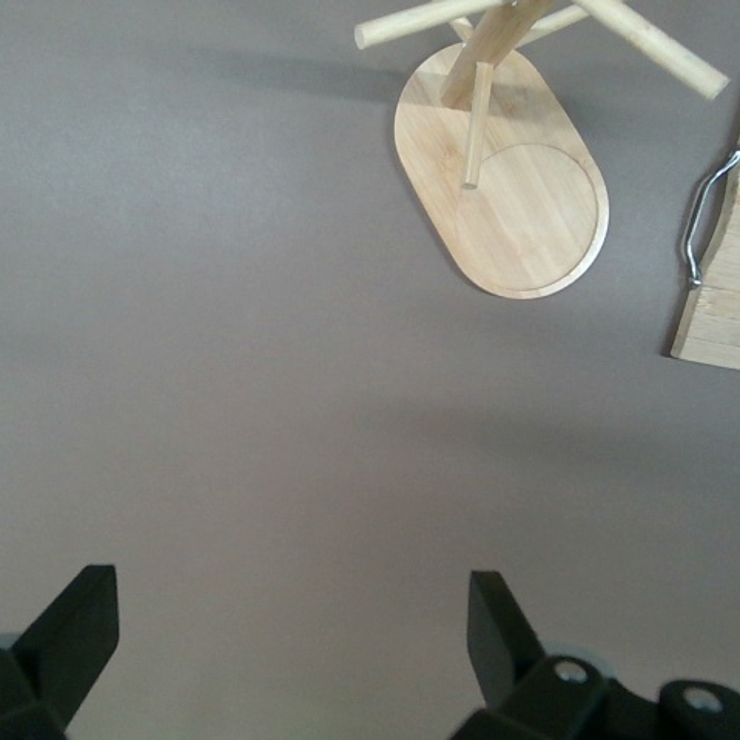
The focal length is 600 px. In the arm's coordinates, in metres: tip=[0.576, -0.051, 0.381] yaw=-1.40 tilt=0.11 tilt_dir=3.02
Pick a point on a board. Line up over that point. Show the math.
Board: pixel (523, 235)
Where the gripper would land: (333, 363)
Error right in the picture ≈ 0.163 m
Error up in the picture ≈ 0.112 m
Picture right, in the arm's axes = (cos(yaw), sin(yaw)) = (cos(-1.40), sin(-1.40)) = (0.170, -0.985)
Picture up, in the arm's axes = (-sin(yaw), cos(yaw)) = (0.985, 0.170)
Move = error right × picture right + error up × picture up = 0.163 × (0.170, -0.985) + 0.112 × (0.985, 0.170) = (0.138, -0.142) m
Target = tip + move = (0.576, -0.051) + (0.138, -0.142) = (0.714, -0.193) m
Distance to move = √(0.138² + (-0.142)²) = 0.198 m
Lined up before the move (within 0.02 m)? 0.198 ≥ 0.02, so no
